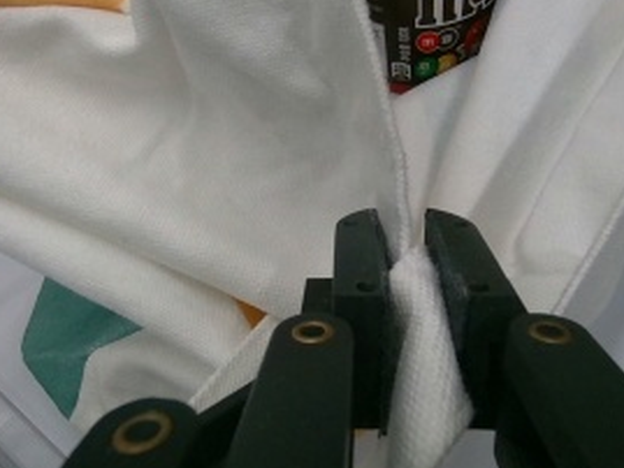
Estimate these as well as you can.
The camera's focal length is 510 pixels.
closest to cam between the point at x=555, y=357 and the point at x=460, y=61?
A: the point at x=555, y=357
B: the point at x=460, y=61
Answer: A: the point at x=555, y=357
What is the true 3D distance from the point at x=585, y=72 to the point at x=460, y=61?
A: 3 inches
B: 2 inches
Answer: B: 2 inches
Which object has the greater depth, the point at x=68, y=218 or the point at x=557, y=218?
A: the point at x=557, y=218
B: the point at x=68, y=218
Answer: A: the point at x=557, y=218
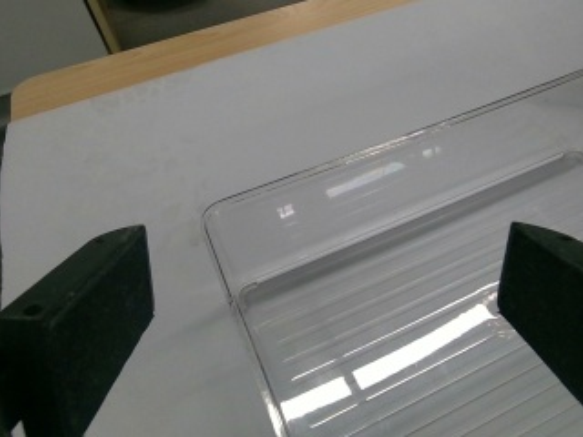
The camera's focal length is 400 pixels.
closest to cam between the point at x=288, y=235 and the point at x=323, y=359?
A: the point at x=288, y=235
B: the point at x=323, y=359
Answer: B: the point at x=323, y=359
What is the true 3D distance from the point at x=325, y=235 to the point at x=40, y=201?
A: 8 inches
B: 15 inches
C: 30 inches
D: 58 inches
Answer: A: 8 inches
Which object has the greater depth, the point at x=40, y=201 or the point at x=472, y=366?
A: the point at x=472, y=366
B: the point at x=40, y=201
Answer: B: the point at x=40, y=201
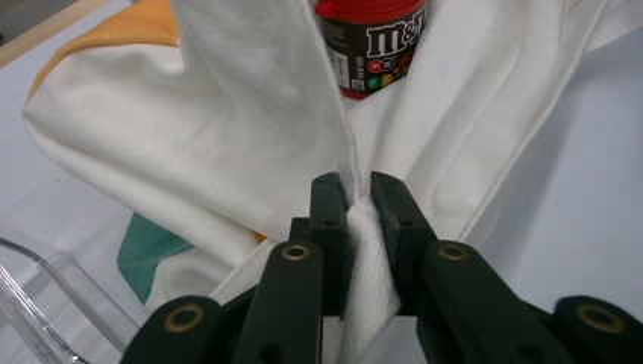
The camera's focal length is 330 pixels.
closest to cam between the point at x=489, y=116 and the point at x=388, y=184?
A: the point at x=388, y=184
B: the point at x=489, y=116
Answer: A: the point at x=388, y=184
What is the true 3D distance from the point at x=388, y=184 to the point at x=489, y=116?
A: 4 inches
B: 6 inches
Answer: A: 4 inches
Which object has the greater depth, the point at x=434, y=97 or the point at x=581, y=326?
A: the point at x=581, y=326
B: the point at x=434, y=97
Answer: B: the point at x=434, y=97
